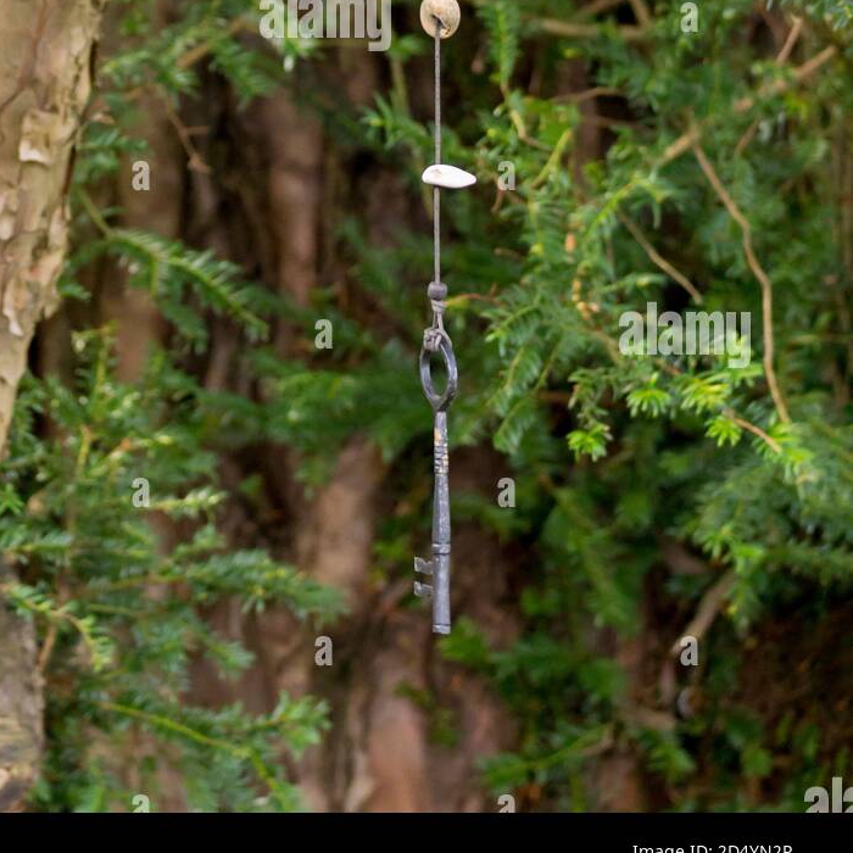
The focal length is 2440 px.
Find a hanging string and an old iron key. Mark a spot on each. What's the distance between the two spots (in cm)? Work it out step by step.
Hanging string: pixel (440, 9), depth ≈ 106.2 cm
Old iron key: pixel (440, 469), depth ≈ 103.4 cm
Gap in the image plane ≈ 19.6 cm
Depth gap = 106.2 − 103.4 = 2.8 cm
Straight-line distance = √(gap in the image plane² + depth gap²) = √(19.6² + 2.8²) = 19.8 cm
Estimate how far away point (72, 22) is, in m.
1.140
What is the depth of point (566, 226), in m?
1.314
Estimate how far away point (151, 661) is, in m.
1.331
